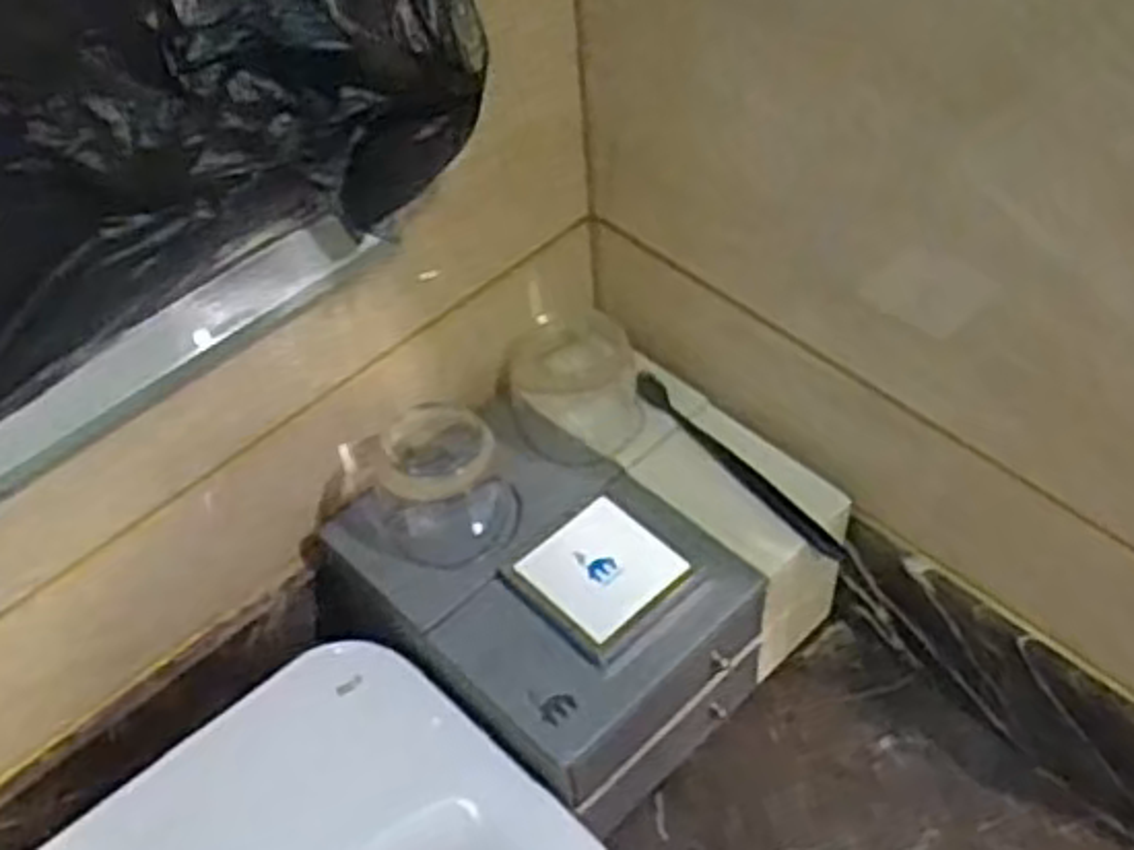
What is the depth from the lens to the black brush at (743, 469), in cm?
77.6
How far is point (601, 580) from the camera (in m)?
0.705
